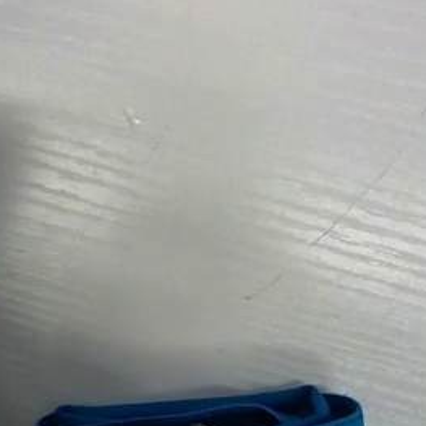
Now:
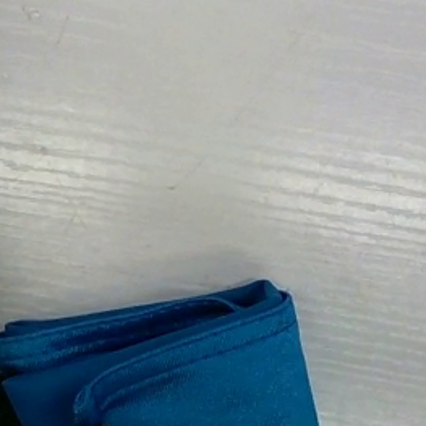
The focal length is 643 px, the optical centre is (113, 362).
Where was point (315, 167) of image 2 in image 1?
[392, 306]
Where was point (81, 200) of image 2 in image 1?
[158, 310]
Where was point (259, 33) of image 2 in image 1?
[355, 172]
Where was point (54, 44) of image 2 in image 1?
[150, 158]
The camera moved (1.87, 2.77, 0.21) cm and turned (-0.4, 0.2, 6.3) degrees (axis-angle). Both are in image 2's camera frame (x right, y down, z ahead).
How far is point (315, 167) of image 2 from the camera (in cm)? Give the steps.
In image 1: (392, 306)
Lens distortion: small
Corrected for the turn = (392, 306) rotated by (0.4, -0.2, -6.3) degrees = (381, 271)
Disparity in y = 271 - 167 = 104 px
Pixels from centre = 271 - 362 = -91 px
Depth = (focal length * move down - pixels from centre * move ahead) / disparity = (643 * 2.77 - (-91) * 0.21) / 104 = (1781.11 - (-19.11)) / 104 = 1800.22 / 104 = 17.3 cm
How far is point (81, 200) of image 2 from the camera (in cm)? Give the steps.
In image 1: (158, 310)
Lens distortion: small
Corrected for the turn = (158, 310) rotated by (0.4, -0.2, -6.3) degrees = (150, 301)
Disparity in y = 301 - 200 = 101 px
Pixels from centre = 301 - 362 = -61 px
Depth = (focal length * move down - pixels from centre * move ahead) / disparity = (643 * 2.77 - (-61) * 0.21) / 101 = (1781.11 - (-12.81)) / 101 = 1793.92 / 101 = 17.8 cm
